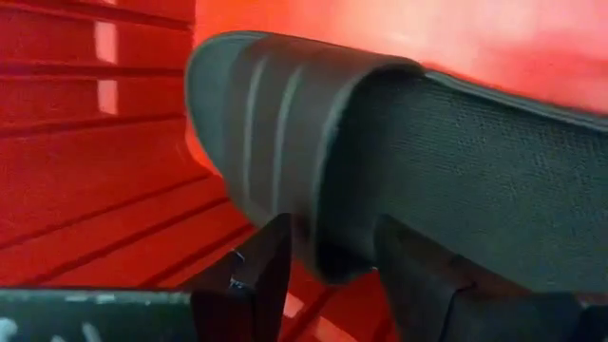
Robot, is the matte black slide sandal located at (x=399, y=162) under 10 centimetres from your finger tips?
Yes.
